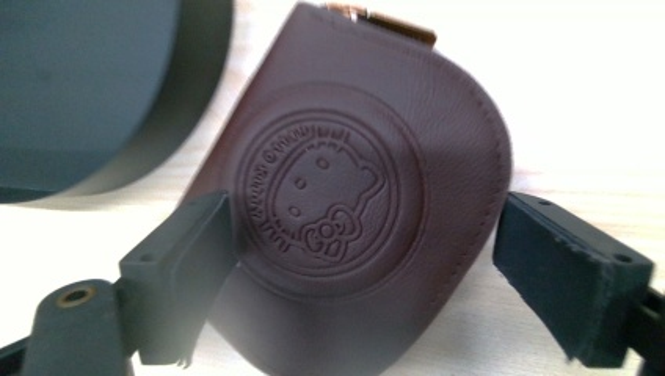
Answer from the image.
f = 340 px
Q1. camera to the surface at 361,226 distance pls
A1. 3.9 inches

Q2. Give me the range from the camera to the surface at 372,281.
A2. 3.9 inches

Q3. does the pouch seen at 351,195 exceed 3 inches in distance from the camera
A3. yes

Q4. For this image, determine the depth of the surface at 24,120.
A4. 5.9 inches

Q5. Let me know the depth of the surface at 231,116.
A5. 4.2 inches

